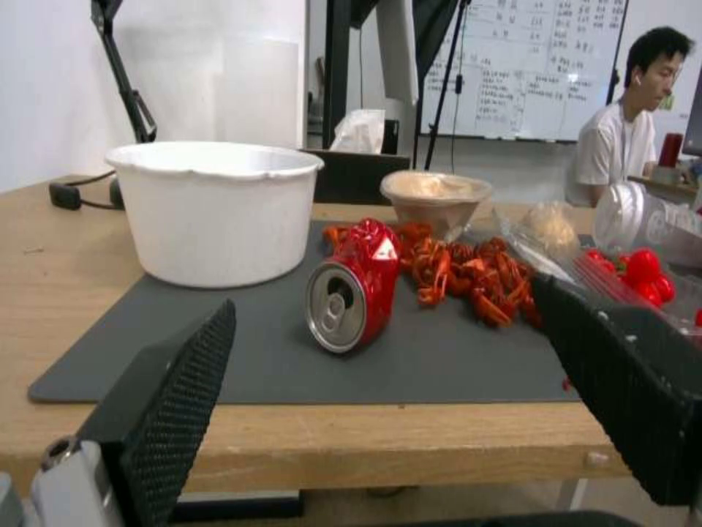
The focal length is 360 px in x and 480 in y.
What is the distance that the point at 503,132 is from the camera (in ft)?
8.668

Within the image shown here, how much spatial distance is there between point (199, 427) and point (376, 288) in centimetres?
21.0

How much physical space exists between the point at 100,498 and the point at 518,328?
13.40 inches

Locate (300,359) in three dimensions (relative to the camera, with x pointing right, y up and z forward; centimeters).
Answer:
(-3.8, -5.3, 27.0)

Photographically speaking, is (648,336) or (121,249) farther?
(121,249)

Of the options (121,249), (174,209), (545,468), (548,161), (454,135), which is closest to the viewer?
(545,468)

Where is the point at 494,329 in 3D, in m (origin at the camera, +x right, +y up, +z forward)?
(0.134, -0.044, 0.328)

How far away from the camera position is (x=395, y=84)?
4.749 ft

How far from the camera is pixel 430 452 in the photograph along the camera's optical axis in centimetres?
20.9

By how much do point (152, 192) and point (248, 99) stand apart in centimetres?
45.1

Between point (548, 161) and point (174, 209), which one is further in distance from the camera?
point (548, 161)

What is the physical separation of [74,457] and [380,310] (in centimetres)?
24.5

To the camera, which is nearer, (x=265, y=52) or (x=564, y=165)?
(x=265, y=52)

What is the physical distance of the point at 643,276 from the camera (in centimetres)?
36.4

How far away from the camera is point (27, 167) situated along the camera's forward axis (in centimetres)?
73.1

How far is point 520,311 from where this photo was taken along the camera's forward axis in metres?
0.360

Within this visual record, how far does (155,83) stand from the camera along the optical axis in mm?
725

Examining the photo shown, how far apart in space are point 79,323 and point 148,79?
57.3 centimetres

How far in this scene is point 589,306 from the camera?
92 millimetres

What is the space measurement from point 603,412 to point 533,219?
47.8 cm

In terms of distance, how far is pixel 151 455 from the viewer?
72 millimetres

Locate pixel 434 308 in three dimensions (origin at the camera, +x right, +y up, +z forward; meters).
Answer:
(0.085, -0.032, 0.356)

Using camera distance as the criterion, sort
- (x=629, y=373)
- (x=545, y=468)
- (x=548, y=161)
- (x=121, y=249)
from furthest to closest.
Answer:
(x=548, y=161)
(x=121, y=249)
(x=545, y=468)
(x=629, y=373)
